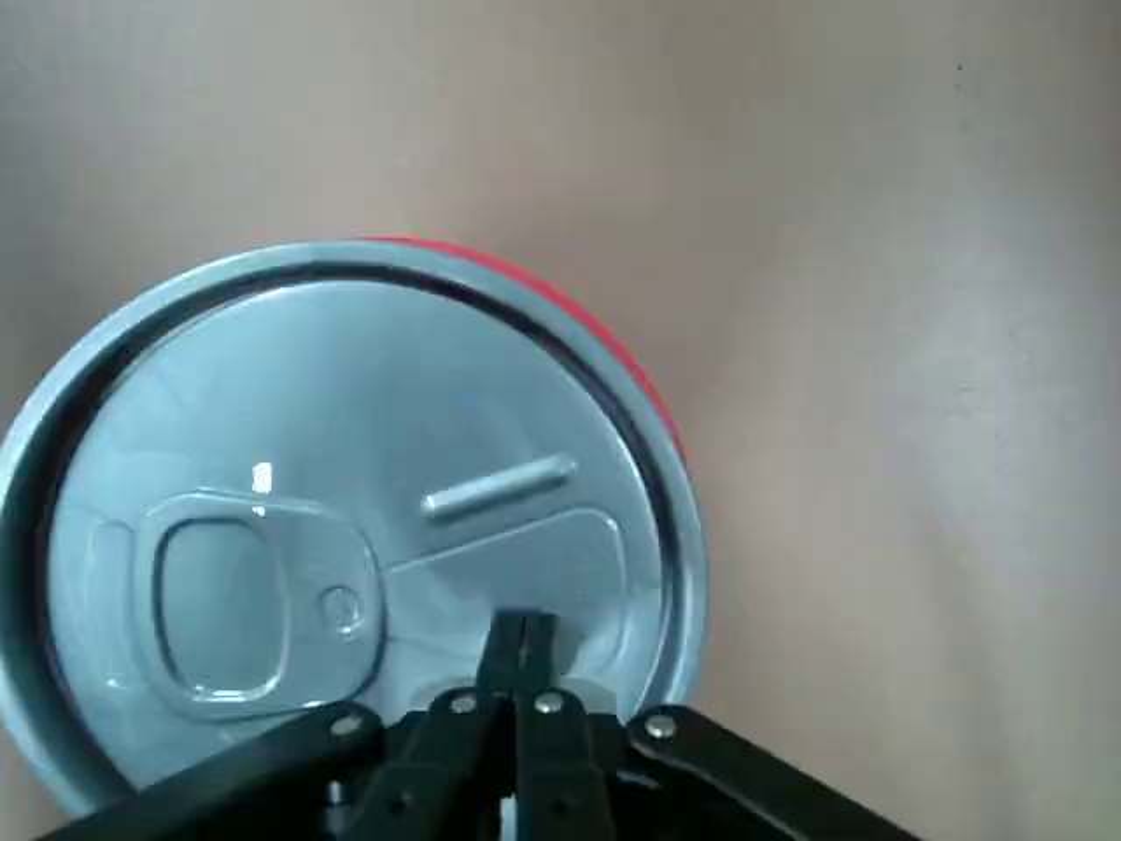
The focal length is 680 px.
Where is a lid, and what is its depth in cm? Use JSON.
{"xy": [347, 447], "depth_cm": 15.5}
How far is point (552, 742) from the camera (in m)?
0.098
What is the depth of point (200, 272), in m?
0.146
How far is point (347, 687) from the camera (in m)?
0.158
